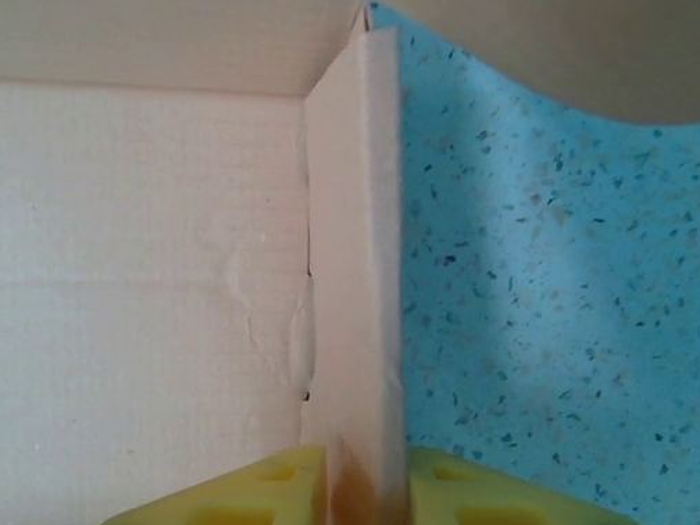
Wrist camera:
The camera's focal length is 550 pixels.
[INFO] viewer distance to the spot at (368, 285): 0.081 metres
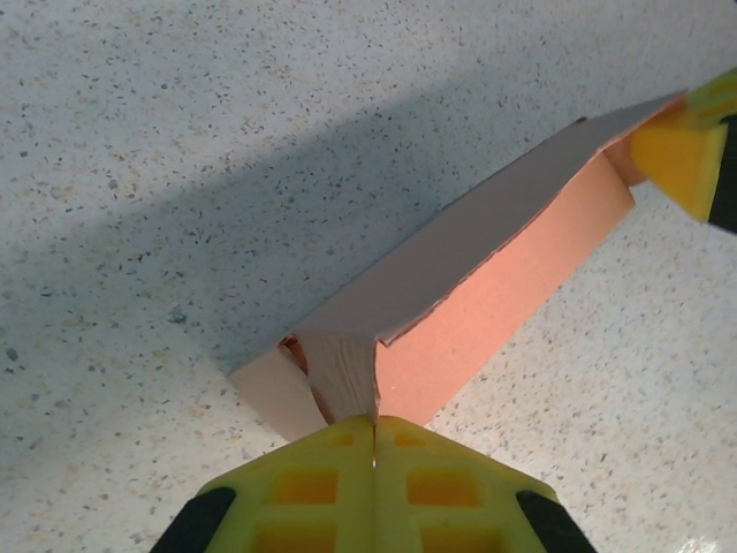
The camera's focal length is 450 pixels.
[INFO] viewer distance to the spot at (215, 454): 0.194 metres
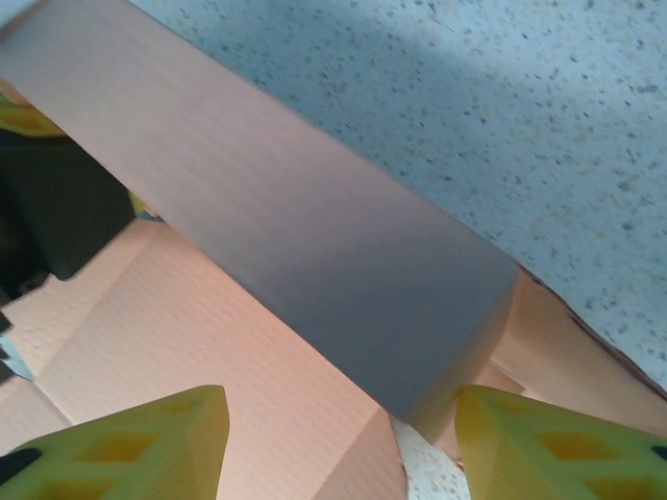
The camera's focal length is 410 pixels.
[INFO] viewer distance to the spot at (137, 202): 0.157 metres
